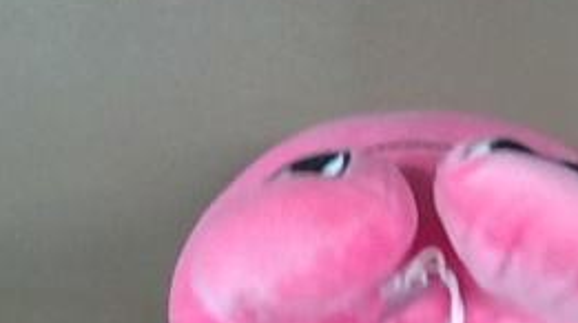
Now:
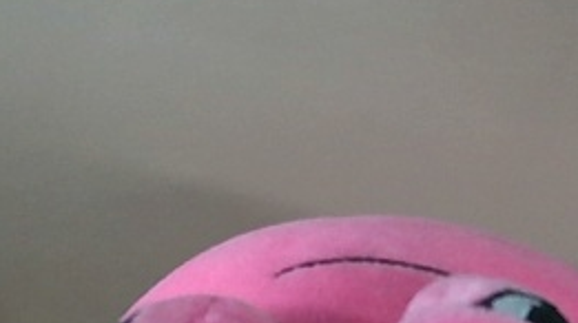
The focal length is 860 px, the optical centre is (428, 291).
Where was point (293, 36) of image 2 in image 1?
[114, 35]
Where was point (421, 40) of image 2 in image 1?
[234, 15]
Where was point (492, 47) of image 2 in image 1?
[302, 8]
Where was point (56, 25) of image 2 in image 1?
out of view
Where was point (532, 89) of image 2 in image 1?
[348, 40]
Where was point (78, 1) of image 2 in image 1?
out of view
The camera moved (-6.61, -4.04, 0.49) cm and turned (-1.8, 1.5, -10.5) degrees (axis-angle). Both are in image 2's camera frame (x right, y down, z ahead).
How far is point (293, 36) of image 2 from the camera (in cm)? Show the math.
Same point in image 1: (114, 35)
Lens distortion: small
Corrected for the turn = (114, 35) rotated by (1.8, -1.5, 10.5) degrees = (140, -53)
Disparity in x = 140 - 293 = -153 px
Pixels from centre = 140 - 428 = -288 px
Depth = (focal length * move right - pixels from centre * move ahead) / disparity = (860 * (-6.61) - (-288) * 0.49) / (-153) = (-5684.6 - (-141.12)) / (-153) = -5543.48 / (-153) = 36.2 cm
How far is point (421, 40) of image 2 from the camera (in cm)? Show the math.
Same point in image 1: (234, 15)
Lens distortion: small
Corrected for the turn = (234, 15) rotated by (1.8, -1.5, 10.5) degrees = (265, -50)
Disparity in x = 265 - 421 = -156 px
Pixels from centre = 265 - 428 = -163 px
Depth = (focal length * move right - pixels from centre * move ahead) / disparity = (860 * (-6.61) - (-163) * 0.49) / (-156) = (-5684.6 - (-79.87)) / (-156) = -5604.73 / (-156) = 35.9 cm
